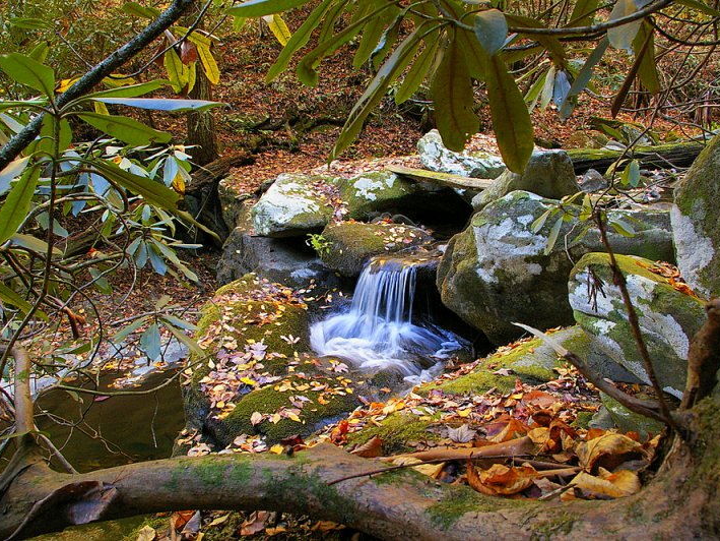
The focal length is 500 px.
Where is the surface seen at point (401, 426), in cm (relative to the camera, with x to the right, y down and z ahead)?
(17, 64, 204)

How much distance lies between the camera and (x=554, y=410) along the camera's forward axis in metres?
2.30

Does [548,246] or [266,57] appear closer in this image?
[548,246]

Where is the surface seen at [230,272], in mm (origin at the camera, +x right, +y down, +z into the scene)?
(-2168, 25, 8371)

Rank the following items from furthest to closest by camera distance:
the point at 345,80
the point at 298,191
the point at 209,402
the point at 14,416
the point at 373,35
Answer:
1. the point at 345,80
2. the point at 298,191
3. the point at 209,402
4. the point at 14,416
5. the point at 373,35

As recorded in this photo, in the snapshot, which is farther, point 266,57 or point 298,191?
point 266,57

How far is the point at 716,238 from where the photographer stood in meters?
1.80

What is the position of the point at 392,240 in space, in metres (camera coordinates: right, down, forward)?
(0.46, -0.42, 6.94)

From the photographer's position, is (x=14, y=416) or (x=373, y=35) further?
(x=14, y=416)

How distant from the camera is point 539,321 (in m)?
4.56

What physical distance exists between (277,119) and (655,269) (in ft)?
33.8

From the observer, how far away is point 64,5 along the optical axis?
7.73 meters

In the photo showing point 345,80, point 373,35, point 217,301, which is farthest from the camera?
point 345,80

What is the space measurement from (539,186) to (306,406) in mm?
3195

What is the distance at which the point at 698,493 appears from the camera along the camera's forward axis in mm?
757

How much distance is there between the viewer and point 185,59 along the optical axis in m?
1.55

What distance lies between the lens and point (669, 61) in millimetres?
9053

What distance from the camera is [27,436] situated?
4.78 feet

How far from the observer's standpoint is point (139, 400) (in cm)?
596

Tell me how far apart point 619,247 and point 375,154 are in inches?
295

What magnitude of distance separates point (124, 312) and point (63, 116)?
734cm

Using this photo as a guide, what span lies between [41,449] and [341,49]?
13.8m

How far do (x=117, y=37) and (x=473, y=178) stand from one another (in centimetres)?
625
